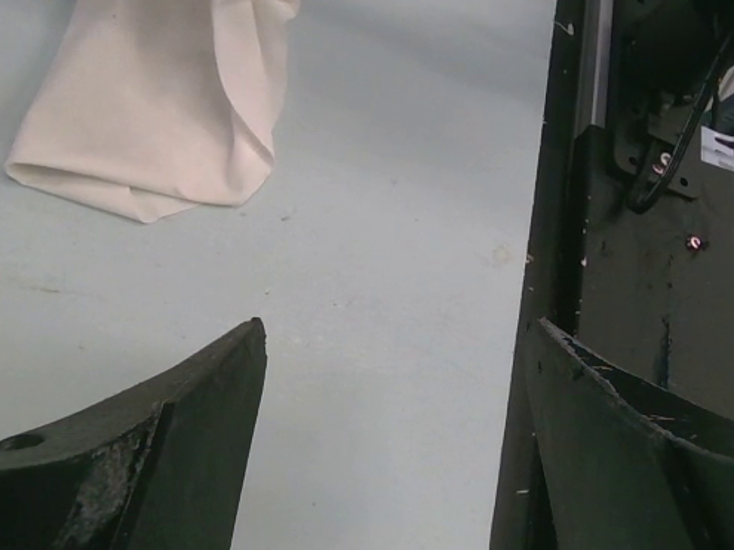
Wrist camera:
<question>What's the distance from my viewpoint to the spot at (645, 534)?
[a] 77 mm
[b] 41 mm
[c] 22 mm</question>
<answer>[a]</answer>
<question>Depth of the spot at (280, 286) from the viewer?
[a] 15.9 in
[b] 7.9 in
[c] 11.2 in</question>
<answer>[c]</answer>
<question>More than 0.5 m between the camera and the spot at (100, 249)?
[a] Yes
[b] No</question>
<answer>[b]</answer>
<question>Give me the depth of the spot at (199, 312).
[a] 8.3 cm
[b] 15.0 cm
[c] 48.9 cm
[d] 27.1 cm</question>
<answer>[d]</answer>
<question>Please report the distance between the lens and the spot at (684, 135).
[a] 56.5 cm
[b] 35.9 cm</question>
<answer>[b]</answer>
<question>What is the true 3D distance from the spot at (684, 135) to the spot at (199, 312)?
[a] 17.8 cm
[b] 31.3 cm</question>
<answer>[b]</answer>
